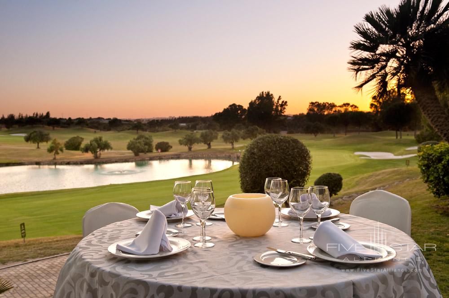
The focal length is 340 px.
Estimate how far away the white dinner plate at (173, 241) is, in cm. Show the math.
Edge pixels: (107, 249), (190, 246)
Physical size ≈ 36.9 cm
Size in pixels = √((190 - 107)² + (249 - 246)²) = 83 px
Depth = focal length · physical size / size in pixels = 340 · 36.9 / 83 = 151.2 cm
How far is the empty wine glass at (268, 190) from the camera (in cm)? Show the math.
Edge pixels: (281, 178), (272, 200)
Physical size ≈ 14.1 cm
Size in pixels = √((281 - 272)² + (200 - 178)²) = 24 px
Depth = focal length · physical size / size in pixels = 340 · 14.1 / 24 = 199.8 cm
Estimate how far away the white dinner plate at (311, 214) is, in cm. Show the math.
Edge pixels: (281, 213), (340, 213)
Physical size ≈ 37.8 cm
Size in pixels = 340 - 281 = 59 px
Depth = focal length · physical size / size in pixels = 340 · 37.8 / 59 = 217.8 cm
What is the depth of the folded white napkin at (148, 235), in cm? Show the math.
Edge pixels: (116, 248), (172, 248)
Physical size ≈ 25.0 cm
Size in pixels = 172 - 116 = 56 px
Depth = focal length · physical size / size in pixels = 340 · 25.0 / 56 = 151.8 cm
